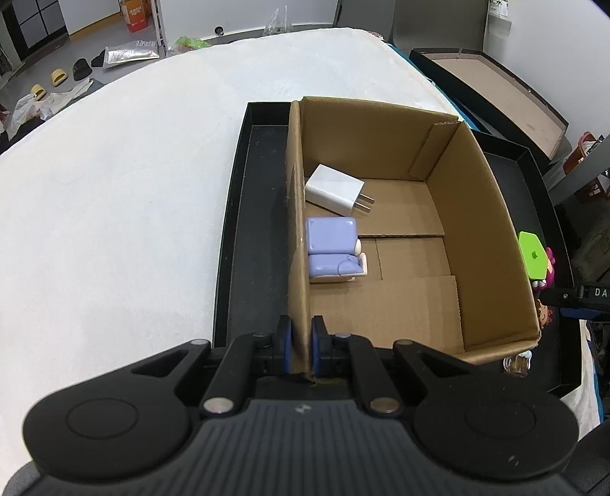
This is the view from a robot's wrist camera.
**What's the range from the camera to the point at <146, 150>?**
283 mm.

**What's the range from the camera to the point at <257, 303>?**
229 mm.

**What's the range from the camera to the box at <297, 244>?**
152 mm.

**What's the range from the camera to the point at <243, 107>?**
322 mm.

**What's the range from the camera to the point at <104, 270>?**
227 mm.

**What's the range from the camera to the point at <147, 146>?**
286 mm.

